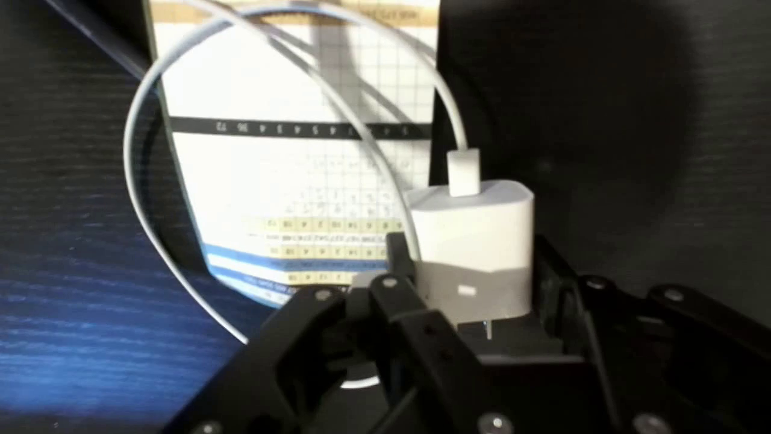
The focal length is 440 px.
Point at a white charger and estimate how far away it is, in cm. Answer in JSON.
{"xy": [472, 214], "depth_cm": 15.2}
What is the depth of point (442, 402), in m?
0.07
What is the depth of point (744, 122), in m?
0.16
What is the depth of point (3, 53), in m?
0.18
